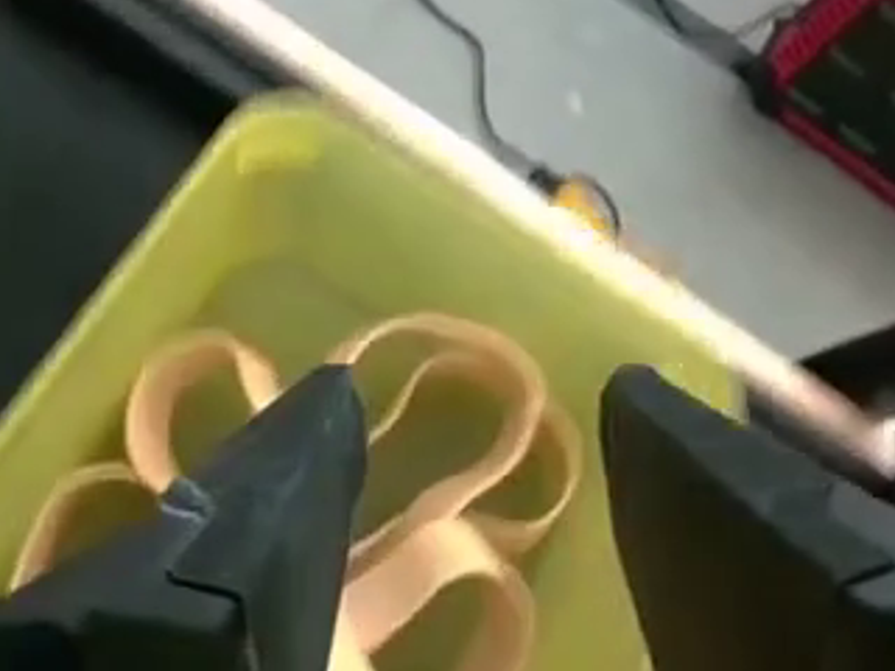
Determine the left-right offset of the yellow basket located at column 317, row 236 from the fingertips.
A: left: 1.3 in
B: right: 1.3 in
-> A
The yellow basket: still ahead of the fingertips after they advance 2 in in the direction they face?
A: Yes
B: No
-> A
